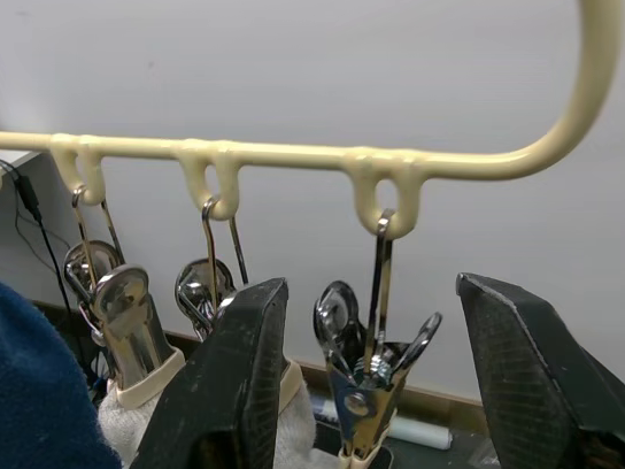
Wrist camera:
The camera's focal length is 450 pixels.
**depth check: the point at (557, 330) beyond the point at (411, 178)?**
no

**Give the depth of the point at (401, 167) relative to the camera. Report lengths in centimeters.**
11.9

**How far is the point at (414, 200) from me, looking through this camera in centimeters?**
12.5

**Please report the distance between the lens and the point at (203, 387). Report lengths in centimeters.**
6.6

**What is the distance between the camera and the point at (503, 287) in centimeters?**
8.8

**Distance, the point at (263, 341) to the point at (503, 287) in centimeters?**
4.9

**camera to the point at (263, 341) distance pls
Report lengths in centimeters.**
7.6

**How far are the point at (414, 200) and the point at (557, 330) from each other in centimeters?**
6.0

